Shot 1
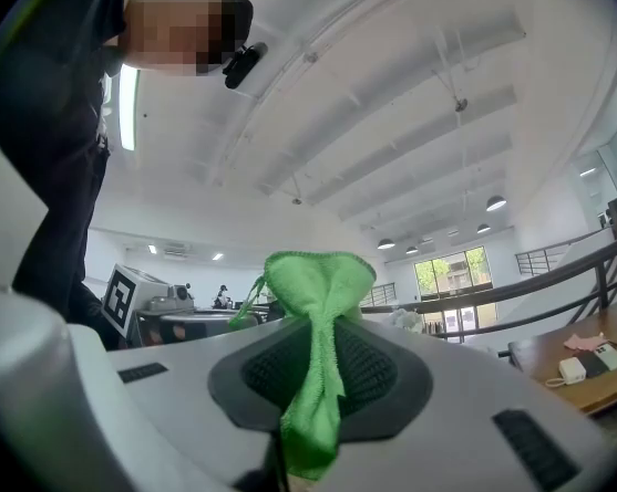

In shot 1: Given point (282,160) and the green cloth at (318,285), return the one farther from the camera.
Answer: point (282,160)
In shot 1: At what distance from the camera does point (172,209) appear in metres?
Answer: 2.52 m
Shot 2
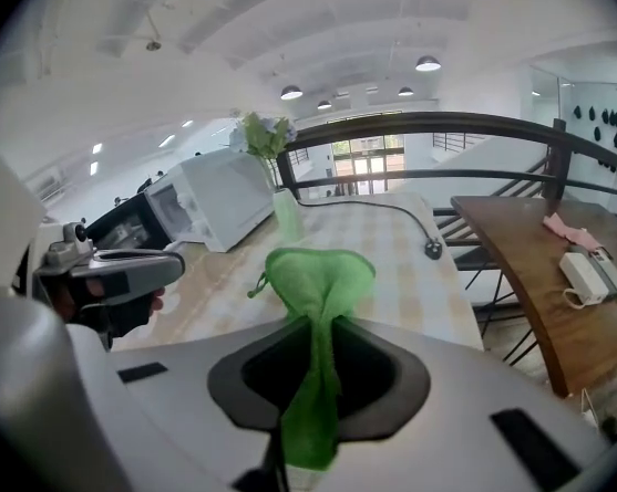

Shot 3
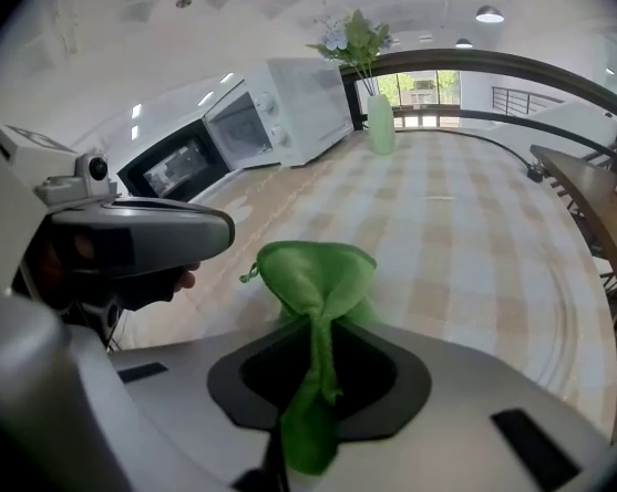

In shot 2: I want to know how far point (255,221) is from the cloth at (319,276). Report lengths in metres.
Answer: 0.43 m
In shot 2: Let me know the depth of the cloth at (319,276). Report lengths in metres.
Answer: 0.12 m
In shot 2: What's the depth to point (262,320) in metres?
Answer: 0.24 m
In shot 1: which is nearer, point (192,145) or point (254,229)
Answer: point (192,145)
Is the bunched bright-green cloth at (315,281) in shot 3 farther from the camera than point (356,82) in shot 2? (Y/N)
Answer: N
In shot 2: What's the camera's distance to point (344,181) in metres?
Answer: 0.68 m
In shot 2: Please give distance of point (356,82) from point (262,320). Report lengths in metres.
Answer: 6.52 m
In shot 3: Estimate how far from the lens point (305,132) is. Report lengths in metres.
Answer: 0.33 m
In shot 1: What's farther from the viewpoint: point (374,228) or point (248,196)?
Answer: point (374,228)
